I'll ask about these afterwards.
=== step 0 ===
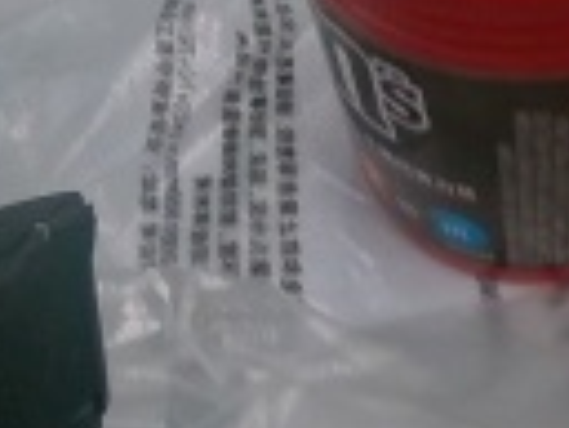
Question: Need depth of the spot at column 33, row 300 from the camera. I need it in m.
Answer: 0.076 metres

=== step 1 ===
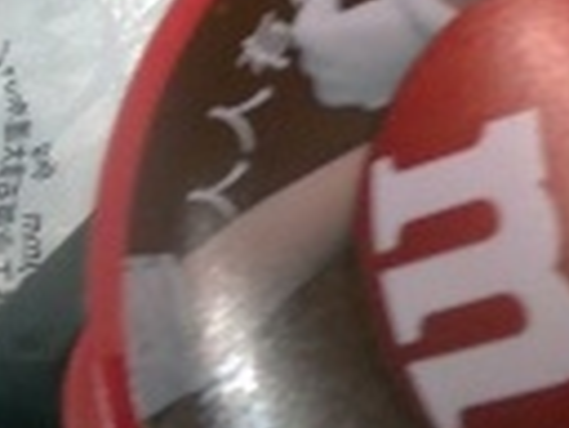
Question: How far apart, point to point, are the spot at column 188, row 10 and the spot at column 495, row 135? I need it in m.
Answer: 0.019 metres

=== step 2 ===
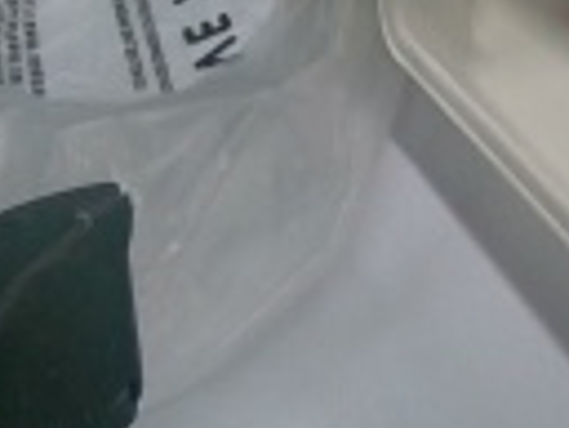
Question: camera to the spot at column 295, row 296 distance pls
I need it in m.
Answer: 0.208 metres

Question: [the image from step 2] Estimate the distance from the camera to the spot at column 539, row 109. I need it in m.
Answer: 0.252 metres

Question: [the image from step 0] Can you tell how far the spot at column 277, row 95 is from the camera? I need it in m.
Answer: 0.185 metres

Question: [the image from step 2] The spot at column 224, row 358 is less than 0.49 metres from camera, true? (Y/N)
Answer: Y

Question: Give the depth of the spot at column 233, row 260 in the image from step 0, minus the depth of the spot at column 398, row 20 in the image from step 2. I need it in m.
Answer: -0.069 metres

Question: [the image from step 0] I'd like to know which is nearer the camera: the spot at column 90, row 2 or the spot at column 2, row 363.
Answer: The spot at column 2, row 363

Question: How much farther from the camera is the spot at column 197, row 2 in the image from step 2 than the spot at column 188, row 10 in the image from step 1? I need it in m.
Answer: 0.248 metres

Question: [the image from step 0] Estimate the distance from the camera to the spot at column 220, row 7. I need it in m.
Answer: 0.194 metres

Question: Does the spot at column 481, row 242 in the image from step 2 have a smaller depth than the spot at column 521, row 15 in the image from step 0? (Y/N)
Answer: N

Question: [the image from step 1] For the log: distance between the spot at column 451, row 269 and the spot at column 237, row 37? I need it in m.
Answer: 0.017 metres

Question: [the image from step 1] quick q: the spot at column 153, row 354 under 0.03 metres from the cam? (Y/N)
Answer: N

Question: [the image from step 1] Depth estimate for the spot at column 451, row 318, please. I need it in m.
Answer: 0.047 metres

